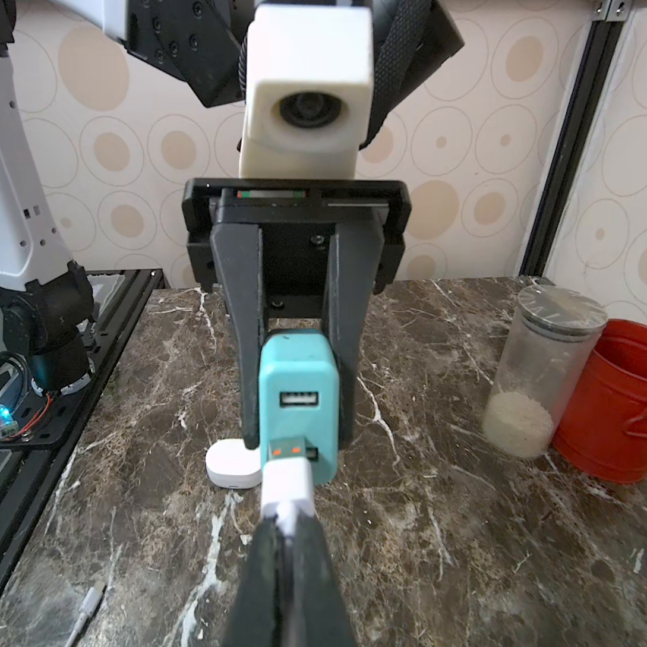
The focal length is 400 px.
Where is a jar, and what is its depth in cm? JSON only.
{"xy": [560, 321], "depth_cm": 33.0}
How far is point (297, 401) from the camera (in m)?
0.127
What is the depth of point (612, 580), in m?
0.313
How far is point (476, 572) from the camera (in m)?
0.320
